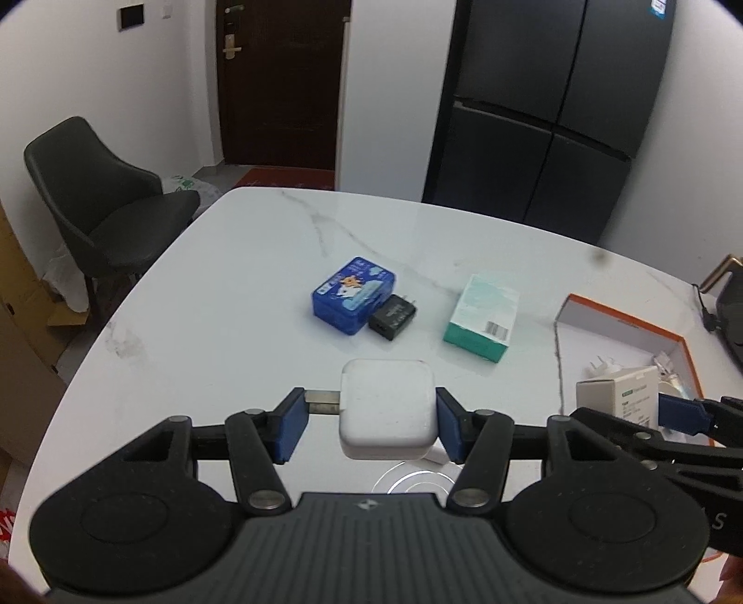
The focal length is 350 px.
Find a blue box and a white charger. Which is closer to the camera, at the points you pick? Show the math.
Blue box: at (360, 288), depth ≈ 37.9 cm
White charger: at (388, 399), depth ≈ 13.6 cm
Comparison: 13.6 < 37.9
Answer: white charger
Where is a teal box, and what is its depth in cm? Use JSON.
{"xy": [481, 324], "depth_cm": 36.3}
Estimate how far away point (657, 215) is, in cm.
96.2
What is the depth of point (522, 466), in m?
0.283
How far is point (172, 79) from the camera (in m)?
1.410
